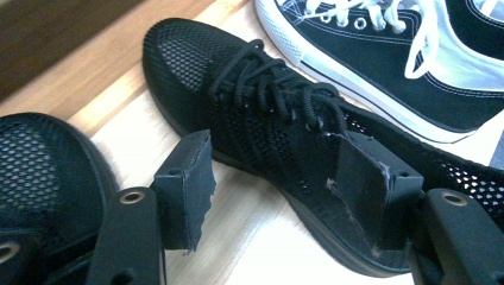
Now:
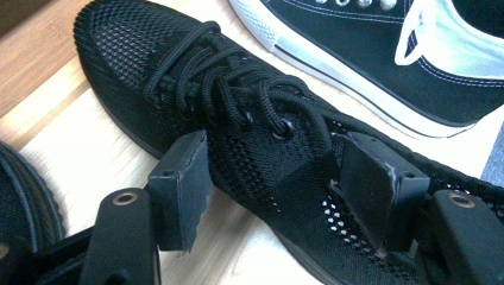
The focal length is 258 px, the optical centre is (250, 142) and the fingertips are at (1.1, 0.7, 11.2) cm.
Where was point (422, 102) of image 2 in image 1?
[429, 111]
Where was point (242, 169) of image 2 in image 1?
[282, 155]
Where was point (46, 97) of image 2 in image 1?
[111, 98]
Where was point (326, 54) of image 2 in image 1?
[346, 69]
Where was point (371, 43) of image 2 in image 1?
[384, 60]
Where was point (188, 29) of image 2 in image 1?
[237, 45]
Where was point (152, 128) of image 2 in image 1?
[206, 123]
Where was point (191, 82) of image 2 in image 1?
[246, 85]
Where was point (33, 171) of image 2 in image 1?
[101, 156]
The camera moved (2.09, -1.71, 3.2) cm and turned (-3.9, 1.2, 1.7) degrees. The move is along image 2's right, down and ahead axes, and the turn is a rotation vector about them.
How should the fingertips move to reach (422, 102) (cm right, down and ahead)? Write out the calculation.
Same point in image 1: (429, 111)
Lens distortion: small
With the camera's turn undone = (429, 111) rotated by (3.9, -1.2, -1.7) degrees = (422, 88)
Disparity in y = 88 - 102 = -14 px
Pixels from centre = 88 - 142 = -54 px
Depth = (focal length · move down - pixels from centre · move ahead) / disparity = (258 · (-1.71) - (-54) · 3.2) / (-14) = (-441.18 - (-172.8)) / (-14) = -268.38 / (-14) = 19.2 cm
Right of the camera ≈ 13.0 cm
Down from the camera ≈ -2.9 cm
From the fingertips = (right, down, depth) - fingertips = (13.0, -2.9, 19.2) - (1.1, 0.7, 11.2) = (11.9, -3.6, 8.0) cm
Between the fingers? no
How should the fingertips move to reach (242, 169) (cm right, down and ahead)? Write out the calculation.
Same point in image 1: (282, 155)
Lens distortion: small
With the camera's turn undone = (282, 155) rotated by (3.9, -1.2, -1.7) degrees = (277, 137)
Disparity in x = 277 - 242 = 35 px
Pixels from centre = 277 - 250 = 27 px
Depth = (focal length · move right - pixels from centre · move ahead) / disparity = (258 · 2.09 - 27 · 3.2) / 35 = (539.22 - 86.4) / 35 = 452.82 / 35 = 12.9 cm
Right of the camera = (x - centre x) · depth / focal length = (242 - 250) · 12.9 / 258 = -0.4 cm
Down from the camera = (y - centre y) · depth / focal length = (169 - 142) · 12.9 / 258 = 1.4 cm
From the fingertips = (right, down, depth) - fingertips = (-0.4, 1.4, 12.9) - (1.1, 0.7, 11.2) = (-1.5, 0.7, 1.7) cm
Between the fingers? maybe
